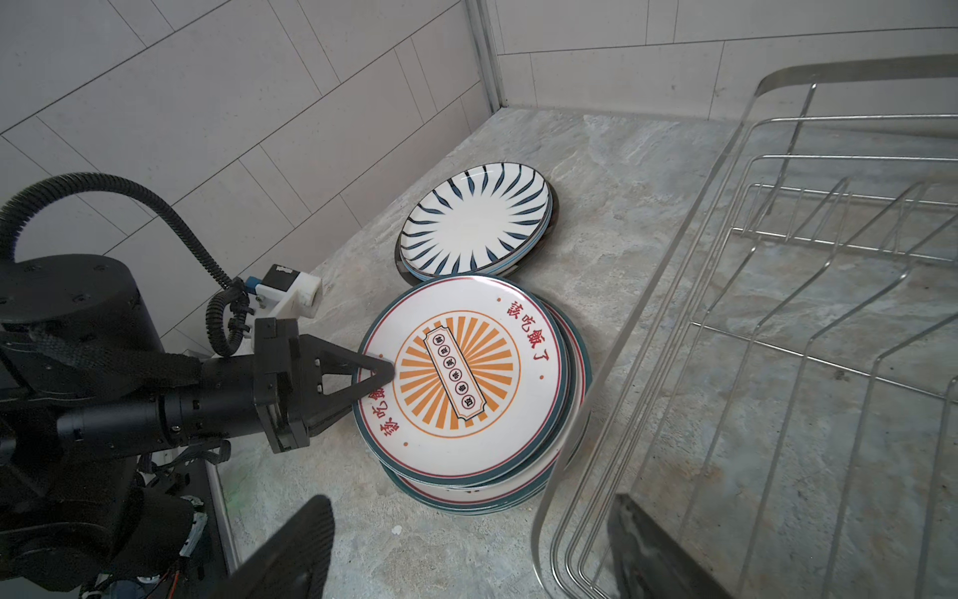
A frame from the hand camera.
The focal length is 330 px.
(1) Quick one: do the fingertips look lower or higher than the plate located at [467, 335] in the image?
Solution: lower
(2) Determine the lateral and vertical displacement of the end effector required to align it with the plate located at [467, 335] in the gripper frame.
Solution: 0.9 centimeters right, 6.3 centimeters down
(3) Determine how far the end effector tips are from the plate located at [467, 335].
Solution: approx 22.1 centimeters
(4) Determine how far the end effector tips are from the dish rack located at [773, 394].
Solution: approx 27.3 centimeters
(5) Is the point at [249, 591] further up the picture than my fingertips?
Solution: no
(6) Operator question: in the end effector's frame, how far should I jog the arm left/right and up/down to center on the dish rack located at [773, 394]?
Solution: 23.0 centimeters right, 6.5 centimeters down
